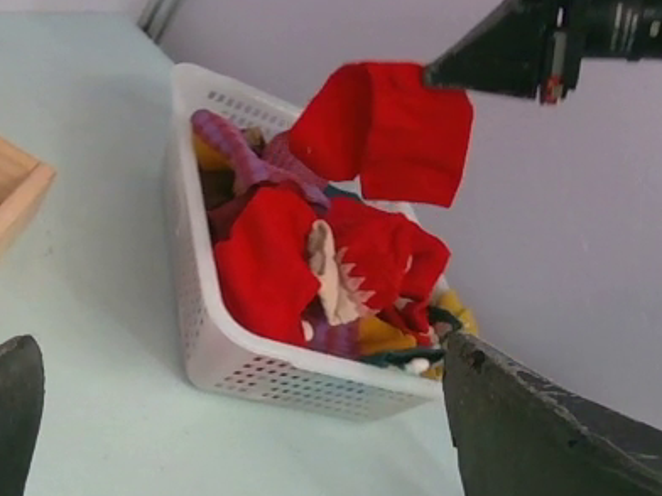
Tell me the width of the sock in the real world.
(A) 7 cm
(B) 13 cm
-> (B) 13 cm
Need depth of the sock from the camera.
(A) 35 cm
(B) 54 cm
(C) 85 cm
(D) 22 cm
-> (B) 54 cm
